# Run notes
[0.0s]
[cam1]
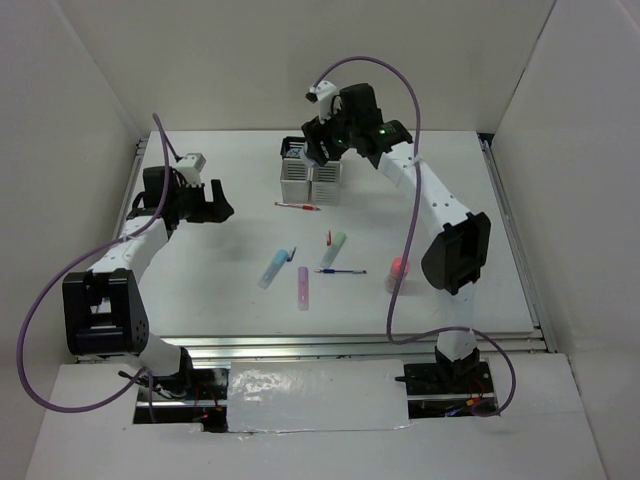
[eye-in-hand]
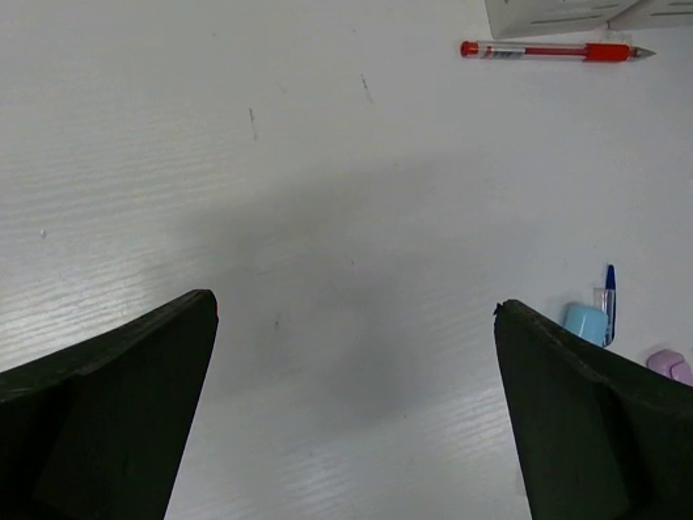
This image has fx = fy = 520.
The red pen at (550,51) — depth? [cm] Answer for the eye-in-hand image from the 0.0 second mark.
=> 30.0
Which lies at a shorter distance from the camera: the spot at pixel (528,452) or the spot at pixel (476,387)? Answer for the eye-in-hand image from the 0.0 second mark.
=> spot at pixel (528,452)
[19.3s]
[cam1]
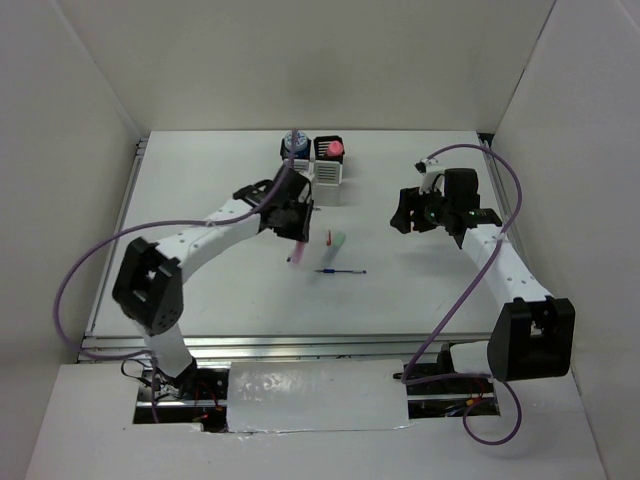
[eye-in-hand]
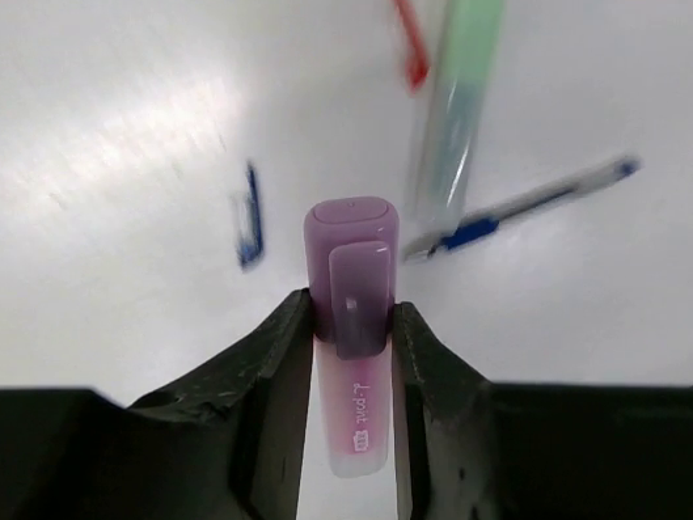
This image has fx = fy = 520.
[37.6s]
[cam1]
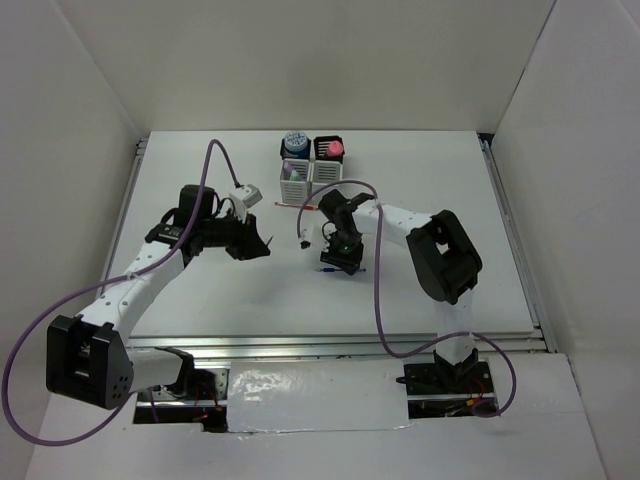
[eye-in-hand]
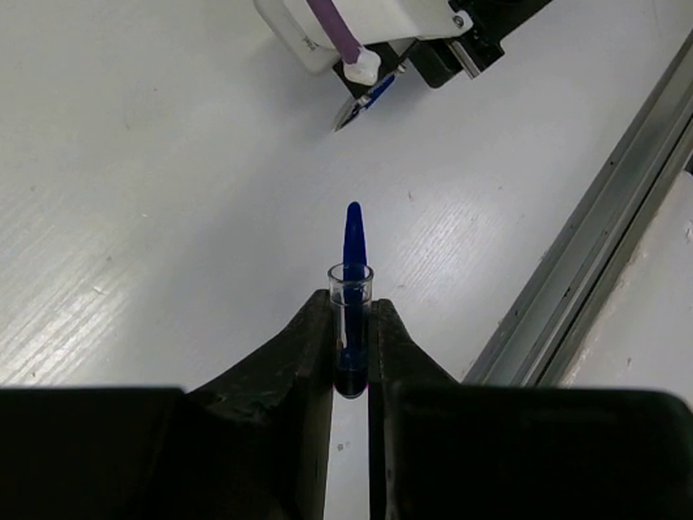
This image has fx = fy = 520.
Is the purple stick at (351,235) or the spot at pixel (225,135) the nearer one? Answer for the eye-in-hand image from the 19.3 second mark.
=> purple stick at (351,235)
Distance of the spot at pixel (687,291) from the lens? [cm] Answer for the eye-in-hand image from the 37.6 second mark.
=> 41.9
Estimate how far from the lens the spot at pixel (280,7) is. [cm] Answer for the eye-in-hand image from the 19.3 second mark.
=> 22.5
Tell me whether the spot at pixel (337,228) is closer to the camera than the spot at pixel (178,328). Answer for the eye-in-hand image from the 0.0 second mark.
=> no
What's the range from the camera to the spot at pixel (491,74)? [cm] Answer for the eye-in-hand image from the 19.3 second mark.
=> 24.7
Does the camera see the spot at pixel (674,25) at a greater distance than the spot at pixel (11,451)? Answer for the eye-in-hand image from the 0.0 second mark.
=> yes
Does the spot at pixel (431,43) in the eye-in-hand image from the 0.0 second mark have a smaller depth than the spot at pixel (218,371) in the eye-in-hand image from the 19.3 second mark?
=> no
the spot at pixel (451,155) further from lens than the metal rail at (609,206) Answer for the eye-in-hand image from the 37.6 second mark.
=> no
